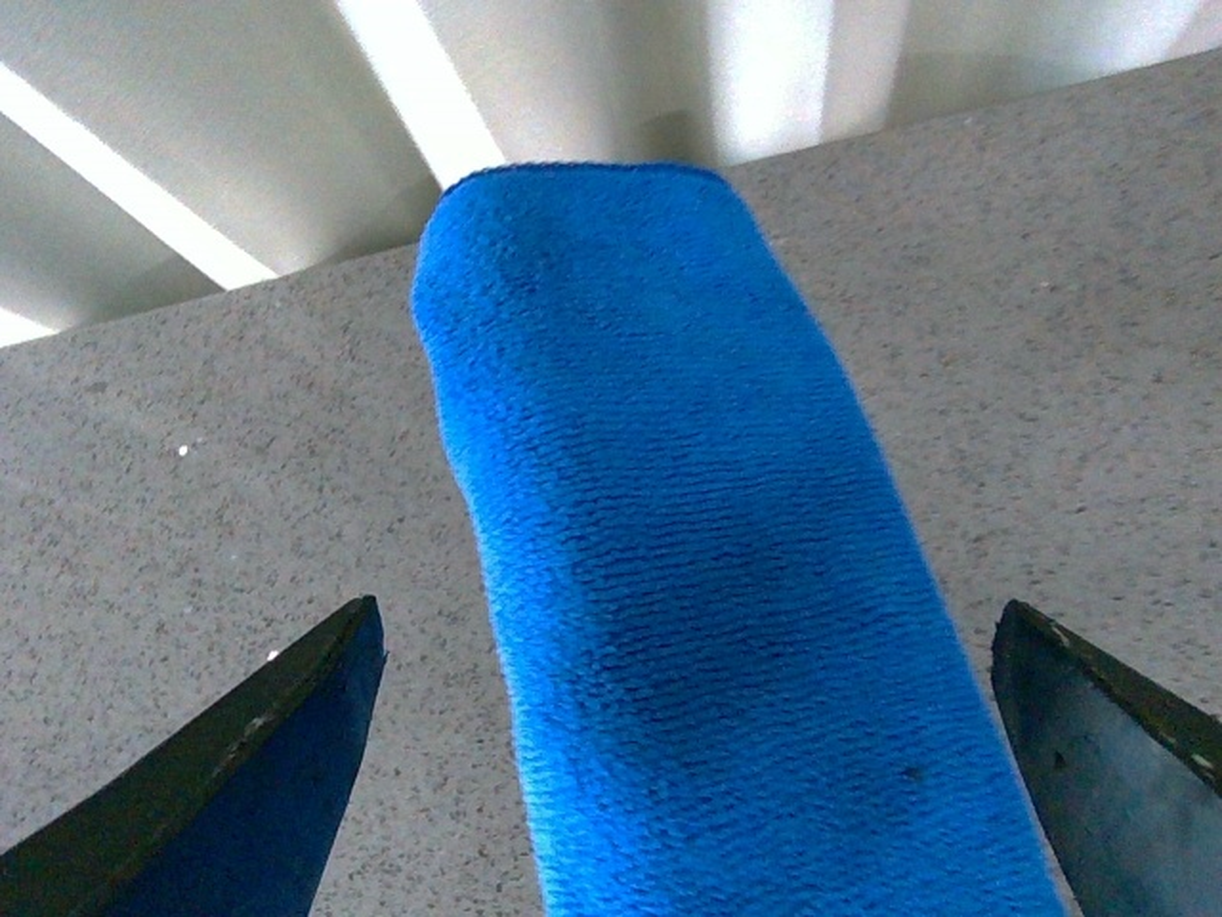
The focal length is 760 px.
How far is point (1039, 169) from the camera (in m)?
0.339
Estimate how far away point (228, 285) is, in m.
0.412
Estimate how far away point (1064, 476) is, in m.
0.286
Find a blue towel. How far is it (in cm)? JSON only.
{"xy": [753, 726], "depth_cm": 13.2}
